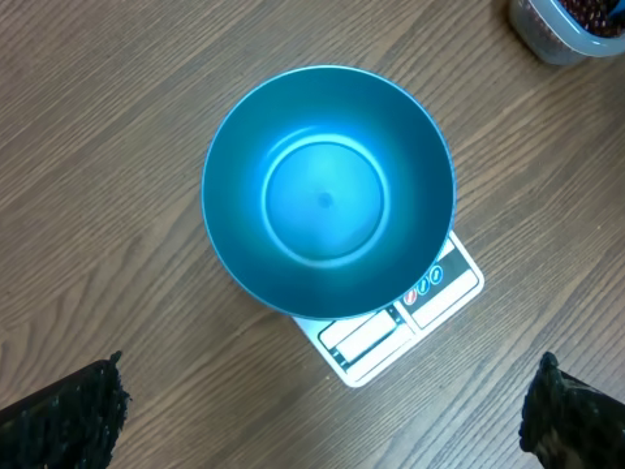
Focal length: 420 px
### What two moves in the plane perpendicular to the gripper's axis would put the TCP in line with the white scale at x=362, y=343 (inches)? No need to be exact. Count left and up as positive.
-1, -7

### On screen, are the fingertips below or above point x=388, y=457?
above

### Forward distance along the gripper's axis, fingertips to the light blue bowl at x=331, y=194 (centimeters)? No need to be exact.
25

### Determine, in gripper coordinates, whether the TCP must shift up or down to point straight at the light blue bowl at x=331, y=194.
down

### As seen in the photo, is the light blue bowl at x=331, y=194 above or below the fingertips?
above

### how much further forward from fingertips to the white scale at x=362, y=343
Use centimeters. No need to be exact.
21

